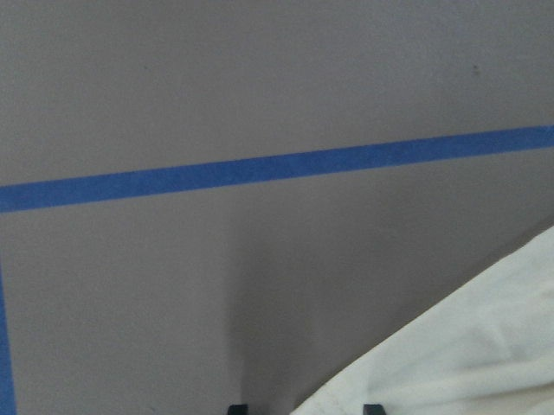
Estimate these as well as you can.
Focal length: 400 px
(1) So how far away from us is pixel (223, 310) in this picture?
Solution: Roughly 159 mm from the viewpoint.
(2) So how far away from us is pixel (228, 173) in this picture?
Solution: Roughly 162 mm from the viewpoint.
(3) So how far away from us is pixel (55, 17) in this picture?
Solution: Roughly 156 mm from the viewpoint.
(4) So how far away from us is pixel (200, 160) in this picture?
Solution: Roughly 161 mm from the viewpoint.
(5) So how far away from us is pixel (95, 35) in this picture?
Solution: Roughly 158 mm from the viewpoint.
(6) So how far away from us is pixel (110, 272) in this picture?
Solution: Roughly 154 mm from the viewpoint.
